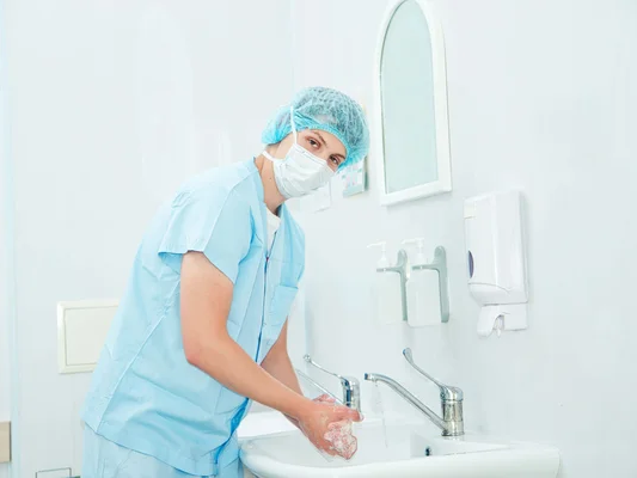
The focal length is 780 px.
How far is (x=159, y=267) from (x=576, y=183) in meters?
0.78

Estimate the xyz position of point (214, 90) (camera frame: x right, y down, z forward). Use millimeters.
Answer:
(-342, -489, 2555)

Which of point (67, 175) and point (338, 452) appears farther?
point (67, 175)

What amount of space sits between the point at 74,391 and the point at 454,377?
1.22 meters

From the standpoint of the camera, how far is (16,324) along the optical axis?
228 cm

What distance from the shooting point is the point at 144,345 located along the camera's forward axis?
4.93 feet

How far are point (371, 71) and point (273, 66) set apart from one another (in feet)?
2.20

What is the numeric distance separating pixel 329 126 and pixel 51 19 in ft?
4.03

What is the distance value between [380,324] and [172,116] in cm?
100

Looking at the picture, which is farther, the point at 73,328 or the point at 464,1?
the point at 73,328

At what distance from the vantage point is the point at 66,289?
2337 millimetres

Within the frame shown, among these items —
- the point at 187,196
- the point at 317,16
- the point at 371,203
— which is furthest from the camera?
the point at 317,16

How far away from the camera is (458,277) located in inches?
64.9

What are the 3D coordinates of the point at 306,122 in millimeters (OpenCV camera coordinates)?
(-25, -239, 1595)

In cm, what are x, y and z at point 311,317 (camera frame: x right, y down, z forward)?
(-2, 26, 255)

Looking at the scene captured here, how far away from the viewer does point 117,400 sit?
1.51 meters

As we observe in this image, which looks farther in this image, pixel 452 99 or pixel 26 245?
pixel 26 245

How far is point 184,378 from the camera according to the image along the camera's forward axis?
1.49 metres

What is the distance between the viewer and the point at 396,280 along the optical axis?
1.80 metres

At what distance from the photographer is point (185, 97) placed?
99.0 inches

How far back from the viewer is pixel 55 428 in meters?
2.30

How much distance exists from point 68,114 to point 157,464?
1286 millimetres

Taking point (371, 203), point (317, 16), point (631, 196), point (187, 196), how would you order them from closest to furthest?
point (631, 196) < point (187, 196) < point (371, 203) < point (317, 16)
